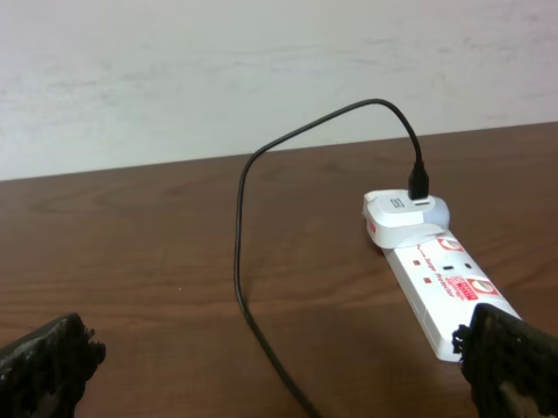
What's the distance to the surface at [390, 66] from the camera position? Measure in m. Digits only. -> 0.558
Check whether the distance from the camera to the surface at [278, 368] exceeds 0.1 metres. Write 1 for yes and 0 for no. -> 1
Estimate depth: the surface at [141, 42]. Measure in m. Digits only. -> 0.516
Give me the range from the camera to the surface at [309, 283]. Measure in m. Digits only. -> 0.343
